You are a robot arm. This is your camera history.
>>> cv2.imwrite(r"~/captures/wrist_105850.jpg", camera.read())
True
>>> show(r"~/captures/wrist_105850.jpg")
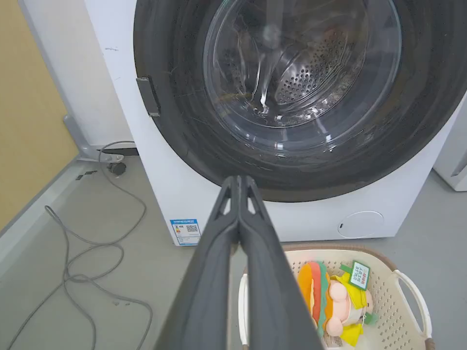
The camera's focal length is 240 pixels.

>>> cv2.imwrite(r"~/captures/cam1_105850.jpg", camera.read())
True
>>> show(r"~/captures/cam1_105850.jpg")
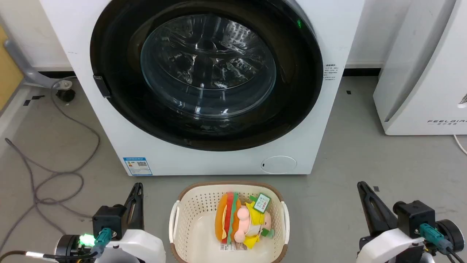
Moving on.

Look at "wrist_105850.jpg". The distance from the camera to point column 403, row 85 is 35 cm.
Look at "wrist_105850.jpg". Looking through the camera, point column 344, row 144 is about 43 cm away.
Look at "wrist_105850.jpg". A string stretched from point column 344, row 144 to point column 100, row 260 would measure 74 cm.
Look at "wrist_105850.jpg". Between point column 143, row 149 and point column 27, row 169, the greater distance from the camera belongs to point column 27, row 169.
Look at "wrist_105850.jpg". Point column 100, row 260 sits 72 cm from the camera.
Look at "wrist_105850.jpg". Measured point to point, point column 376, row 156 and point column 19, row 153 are 105 cm apart.
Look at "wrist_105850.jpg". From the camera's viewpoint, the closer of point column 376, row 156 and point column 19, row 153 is point column 376, row 156.
